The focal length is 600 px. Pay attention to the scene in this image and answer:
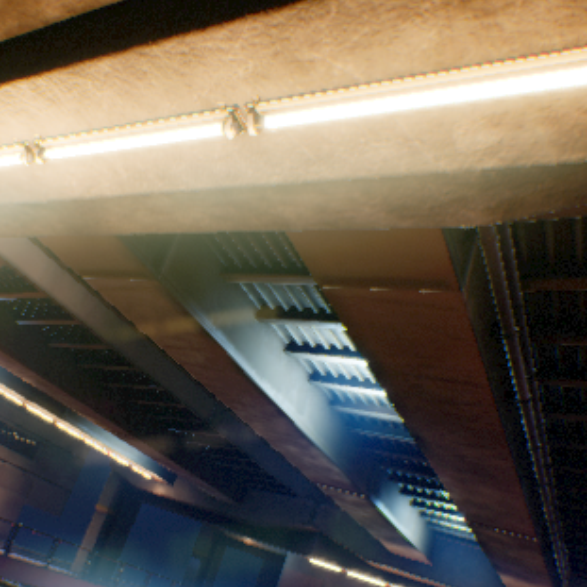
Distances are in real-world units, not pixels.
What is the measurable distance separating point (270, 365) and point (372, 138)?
11.0 meters

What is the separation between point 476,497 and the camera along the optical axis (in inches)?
680

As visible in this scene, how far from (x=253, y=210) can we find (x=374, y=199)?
1.41 m

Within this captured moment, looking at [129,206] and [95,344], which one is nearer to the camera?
[129,206]

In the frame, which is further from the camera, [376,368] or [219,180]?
[376,368]

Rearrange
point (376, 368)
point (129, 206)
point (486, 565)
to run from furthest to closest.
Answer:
point (486, 565), point (376, 368), point (129, 206)

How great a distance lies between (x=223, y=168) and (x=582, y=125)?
8.63 ft

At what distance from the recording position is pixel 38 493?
46.9 meters

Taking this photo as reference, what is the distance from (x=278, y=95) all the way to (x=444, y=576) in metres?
30.3

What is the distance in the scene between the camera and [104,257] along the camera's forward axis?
36.4ft

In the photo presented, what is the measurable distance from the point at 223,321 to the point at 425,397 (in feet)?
14.6

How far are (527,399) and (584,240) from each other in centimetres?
359

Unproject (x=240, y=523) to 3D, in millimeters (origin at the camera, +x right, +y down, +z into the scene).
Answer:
(-3312, 14466, 36325)

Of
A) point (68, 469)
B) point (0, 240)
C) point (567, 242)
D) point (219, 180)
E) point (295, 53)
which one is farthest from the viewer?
point (68, 469)

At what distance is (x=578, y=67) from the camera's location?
376cm

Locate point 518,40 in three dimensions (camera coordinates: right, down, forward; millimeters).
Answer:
(1167, -1331, 3736)

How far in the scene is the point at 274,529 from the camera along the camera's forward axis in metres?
35.3

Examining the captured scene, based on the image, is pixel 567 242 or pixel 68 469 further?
pixel 68 469

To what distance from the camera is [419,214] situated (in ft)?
20.4

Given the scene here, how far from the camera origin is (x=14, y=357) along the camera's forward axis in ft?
68.5

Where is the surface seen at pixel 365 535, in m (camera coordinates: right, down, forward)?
(3.76, 13.00, 31.99)

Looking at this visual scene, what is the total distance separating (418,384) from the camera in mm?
11798

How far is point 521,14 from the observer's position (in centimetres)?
361
